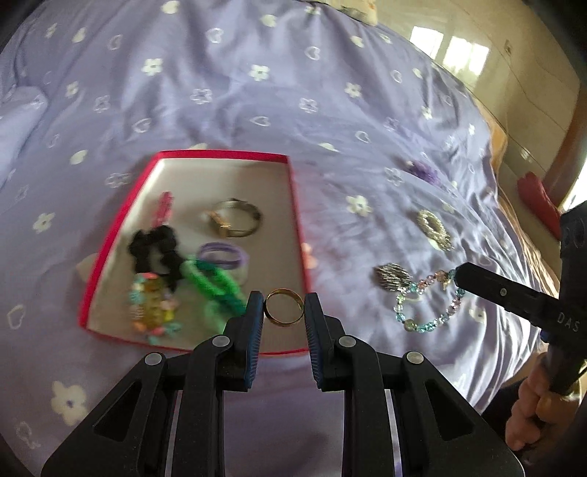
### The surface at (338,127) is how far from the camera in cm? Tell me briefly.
46.7 cm.

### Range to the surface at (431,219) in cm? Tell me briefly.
About 34.4 cm.

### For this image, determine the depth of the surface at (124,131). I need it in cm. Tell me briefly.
Looks like 32.3 cm.

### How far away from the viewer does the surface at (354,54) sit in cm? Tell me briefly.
The depth is 40.9 cm.

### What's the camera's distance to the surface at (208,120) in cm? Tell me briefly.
About 38.2 cm.

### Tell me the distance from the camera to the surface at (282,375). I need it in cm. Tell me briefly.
Its depth is about 16.5 cm.

